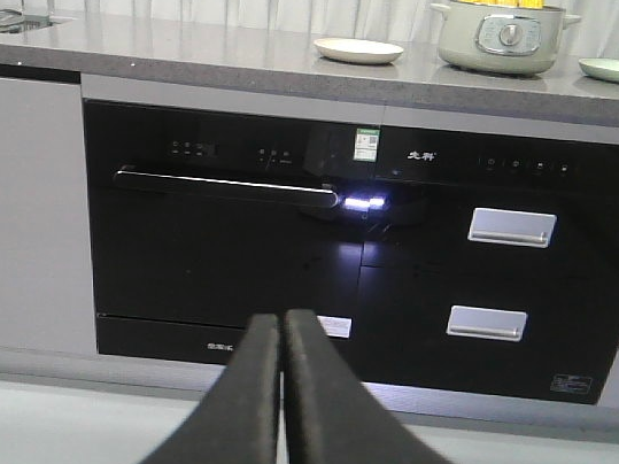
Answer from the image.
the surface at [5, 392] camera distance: 136cm
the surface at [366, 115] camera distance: 109cm
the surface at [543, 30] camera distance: 113cm
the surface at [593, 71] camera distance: 124cm
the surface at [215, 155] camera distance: 113cm
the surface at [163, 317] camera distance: 130cm
